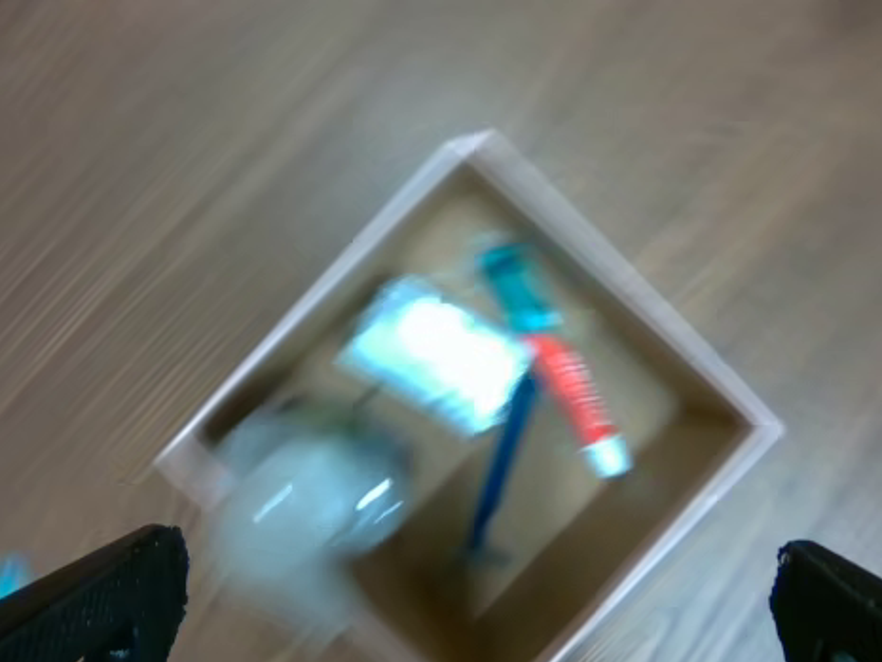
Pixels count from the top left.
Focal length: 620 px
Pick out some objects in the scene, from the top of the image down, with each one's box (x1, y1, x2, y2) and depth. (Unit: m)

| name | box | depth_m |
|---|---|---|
| small teal object | [480, 243, 561, 334] | 0.362 |
| red tube | [524, 334, 632, 476] | 0.353 |
| blue pen | [467, 372, 537, 554] | 0.366 |

